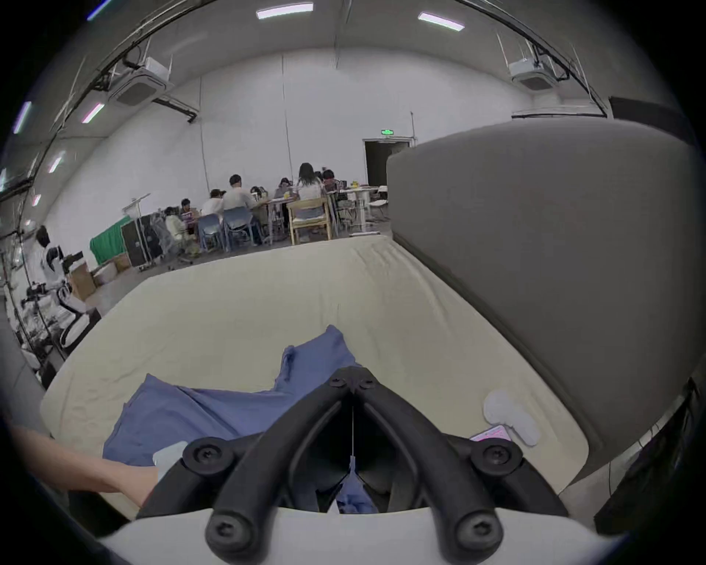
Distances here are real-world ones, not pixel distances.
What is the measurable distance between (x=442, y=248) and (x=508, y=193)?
14.54 inches

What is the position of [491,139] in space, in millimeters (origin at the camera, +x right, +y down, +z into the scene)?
(316, -325, 334)

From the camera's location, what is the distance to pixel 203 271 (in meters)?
1.116

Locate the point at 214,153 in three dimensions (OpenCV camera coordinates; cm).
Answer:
(-393.4, -369.5, 436.6)

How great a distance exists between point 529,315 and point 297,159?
6053 mm

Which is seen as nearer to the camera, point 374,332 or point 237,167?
point 374,332

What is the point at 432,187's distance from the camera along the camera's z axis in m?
0.679

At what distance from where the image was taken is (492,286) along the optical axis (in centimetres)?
47.2

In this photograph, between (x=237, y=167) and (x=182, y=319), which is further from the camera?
(x=237, y=167)

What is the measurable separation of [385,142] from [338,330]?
21.143 feet

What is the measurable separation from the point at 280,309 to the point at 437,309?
19.07 inches

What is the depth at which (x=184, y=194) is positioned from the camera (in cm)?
463.1

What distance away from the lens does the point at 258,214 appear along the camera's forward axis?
320.6 centimetres

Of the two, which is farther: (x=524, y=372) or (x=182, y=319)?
(x=182, y=319)

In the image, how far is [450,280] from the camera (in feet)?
2.246

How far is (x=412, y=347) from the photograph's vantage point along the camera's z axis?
0.461 m

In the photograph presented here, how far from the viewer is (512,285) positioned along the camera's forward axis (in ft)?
1.305
